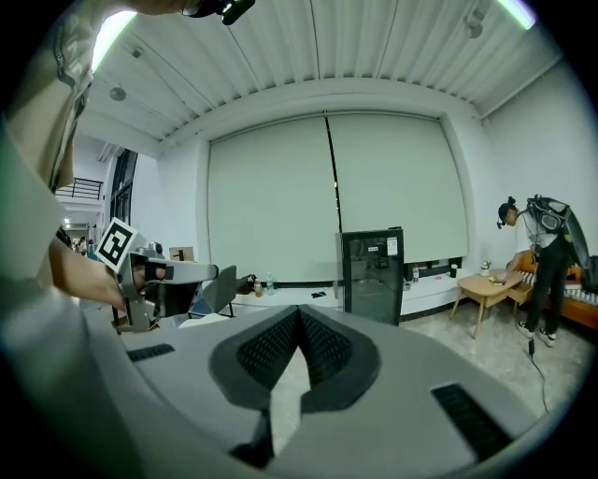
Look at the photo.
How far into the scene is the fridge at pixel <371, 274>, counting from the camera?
76.3 centimeters
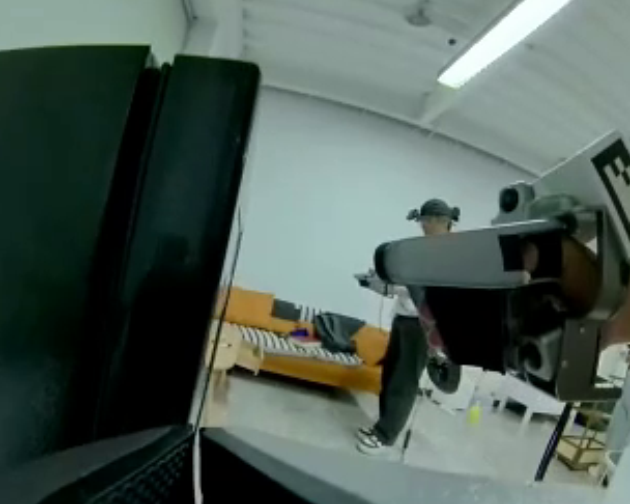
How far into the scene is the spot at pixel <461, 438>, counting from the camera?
248.3 centimeters
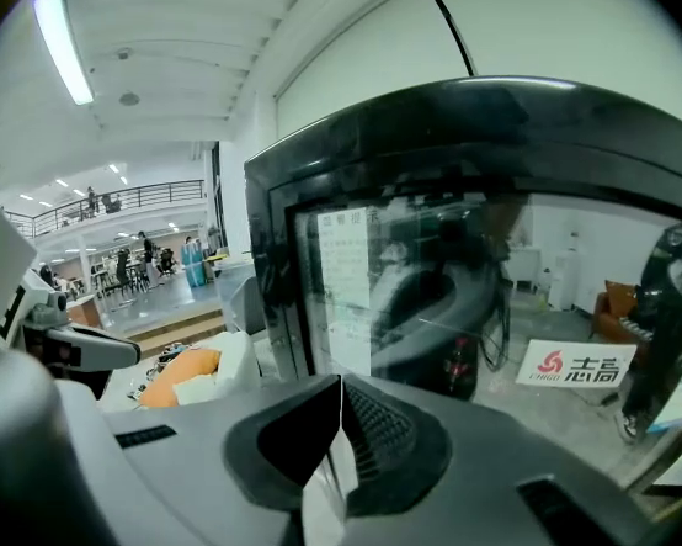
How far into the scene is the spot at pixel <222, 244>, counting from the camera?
500.9 centimeters
